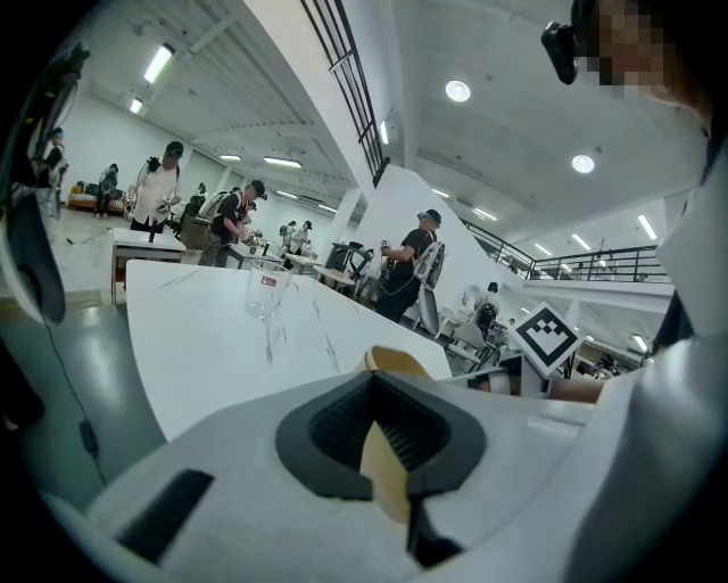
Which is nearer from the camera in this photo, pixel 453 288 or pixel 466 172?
pixel 453 288

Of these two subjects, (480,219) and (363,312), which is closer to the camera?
(363,312)

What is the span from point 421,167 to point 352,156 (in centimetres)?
463.5

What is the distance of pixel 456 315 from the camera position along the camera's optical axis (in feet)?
12.516

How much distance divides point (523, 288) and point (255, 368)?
6.825m

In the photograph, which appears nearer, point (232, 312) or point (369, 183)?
point (232, 312)

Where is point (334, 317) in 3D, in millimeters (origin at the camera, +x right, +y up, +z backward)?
(-92, -77, -489)

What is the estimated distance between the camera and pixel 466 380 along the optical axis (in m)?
0.156

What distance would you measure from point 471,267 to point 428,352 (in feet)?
13.816

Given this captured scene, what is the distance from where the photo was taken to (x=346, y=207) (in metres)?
3.420

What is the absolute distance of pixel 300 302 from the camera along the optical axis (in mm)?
479

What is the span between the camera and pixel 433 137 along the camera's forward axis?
14.197ft

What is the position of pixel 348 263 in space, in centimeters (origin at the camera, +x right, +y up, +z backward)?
(-32.8, 48.6, -304.9)

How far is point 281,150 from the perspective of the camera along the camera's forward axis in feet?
10.083

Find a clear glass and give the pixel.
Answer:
(266, 293)

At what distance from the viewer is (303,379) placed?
215 mm

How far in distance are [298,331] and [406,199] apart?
4.599 meters

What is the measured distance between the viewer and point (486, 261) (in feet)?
12.701
